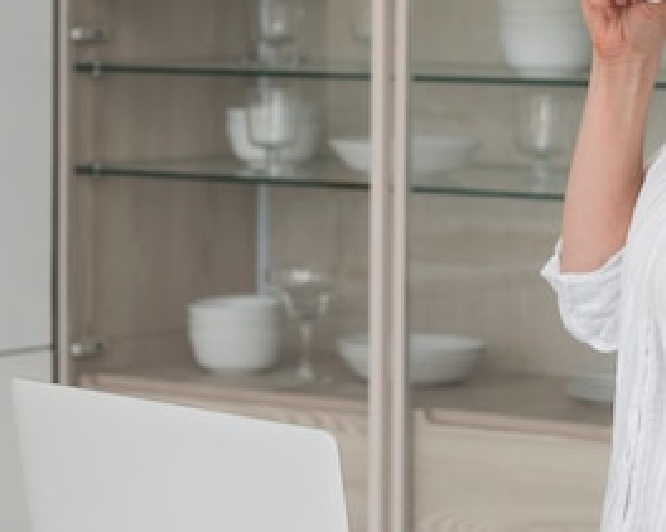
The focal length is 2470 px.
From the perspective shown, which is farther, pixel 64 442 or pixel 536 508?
pixel 536 508

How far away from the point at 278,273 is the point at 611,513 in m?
1.82

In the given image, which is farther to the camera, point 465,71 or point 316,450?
point 465,71

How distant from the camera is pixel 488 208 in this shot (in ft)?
11.4

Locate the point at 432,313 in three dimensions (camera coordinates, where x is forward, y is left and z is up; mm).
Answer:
(3509, -142, -68)

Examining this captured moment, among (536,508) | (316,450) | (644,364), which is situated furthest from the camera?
(536,508)

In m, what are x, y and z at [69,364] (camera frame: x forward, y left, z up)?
(3.78, 0.40, -0.15)

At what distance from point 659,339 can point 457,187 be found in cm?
155

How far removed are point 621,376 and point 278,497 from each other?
0.51 metres

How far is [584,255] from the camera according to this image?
213 centimetres

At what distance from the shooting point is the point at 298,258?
3.76 m

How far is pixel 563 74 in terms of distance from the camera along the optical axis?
11.2ft

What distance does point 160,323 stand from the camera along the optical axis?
3833mm

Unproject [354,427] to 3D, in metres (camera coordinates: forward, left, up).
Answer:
(3.59, -0.03, -0.23)

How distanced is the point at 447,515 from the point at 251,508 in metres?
1.96

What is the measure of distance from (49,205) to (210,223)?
0.26 m

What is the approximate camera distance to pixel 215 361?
3.77 metres

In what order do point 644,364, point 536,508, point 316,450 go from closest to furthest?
point 316,450, point 644,364, point 536,508

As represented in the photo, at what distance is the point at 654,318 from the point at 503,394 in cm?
156

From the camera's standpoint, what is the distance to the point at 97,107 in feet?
12.4

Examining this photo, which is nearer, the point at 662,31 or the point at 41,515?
the point at 41,515

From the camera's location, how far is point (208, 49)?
377 cm

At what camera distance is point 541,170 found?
344 centimetres
